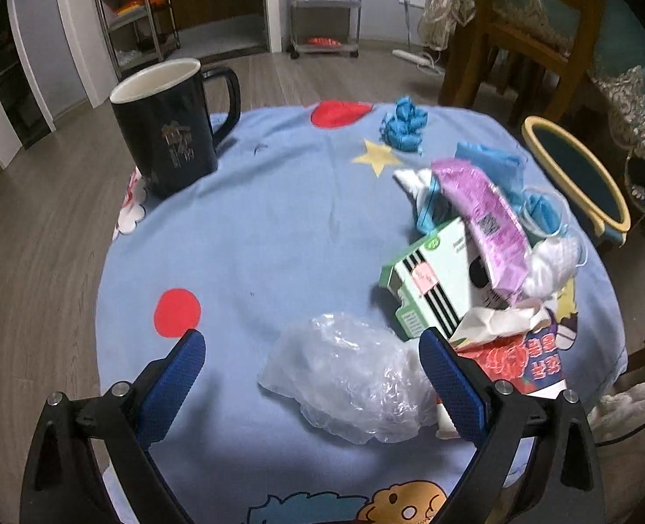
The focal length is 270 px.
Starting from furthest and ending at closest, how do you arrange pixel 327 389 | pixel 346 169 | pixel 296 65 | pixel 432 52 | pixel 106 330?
pixel 432 52, pixel 296 65, pixel 346 169, pixel 106 330, pixel 327 389

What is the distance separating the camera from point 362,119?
29.3 cm

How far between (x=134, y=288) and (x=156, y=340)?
5.0 centimetres

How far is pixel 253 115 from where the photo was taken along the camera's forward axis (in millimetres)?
275

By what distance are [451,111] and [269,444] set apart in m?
0.447

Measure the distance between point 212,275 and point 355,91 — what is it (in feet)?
3.036

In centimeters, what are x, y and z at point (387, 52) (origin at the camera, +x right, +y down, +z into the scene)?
(38.5, -120.0, 118.2)

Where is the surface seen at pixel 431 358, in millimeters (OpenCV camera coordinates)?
(43, 38, 97)

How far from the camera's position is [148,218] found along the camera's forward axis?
206 millimetres

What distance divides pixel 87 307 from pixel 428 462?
24.51 inches

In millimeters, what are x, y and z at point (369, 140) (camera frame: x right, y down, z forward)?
(51, -132, 269)

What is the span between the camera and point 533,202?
17.9 centimetres

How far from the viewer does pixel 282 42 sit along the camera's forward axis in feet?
3.558

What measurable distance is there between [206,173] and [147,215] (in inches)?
2.68

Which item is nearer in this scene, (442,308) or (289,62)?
(442,308)

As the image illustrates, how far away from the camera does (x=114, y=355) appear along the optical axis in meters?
0.145

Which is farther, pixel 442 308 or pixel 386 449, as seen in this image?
pixel 442 308

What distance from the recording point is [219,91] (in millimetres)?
858

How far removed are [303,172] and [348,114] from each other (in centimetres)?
11.6

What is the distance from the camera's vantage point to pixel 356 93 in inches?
32.59

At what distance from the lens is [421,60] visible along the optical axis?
1.077 metres

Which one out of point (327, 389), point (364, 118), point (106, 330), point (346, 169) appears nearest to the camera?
point (327, 389)

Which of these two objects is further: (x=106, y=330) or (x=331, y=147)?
(x=331, y=147)
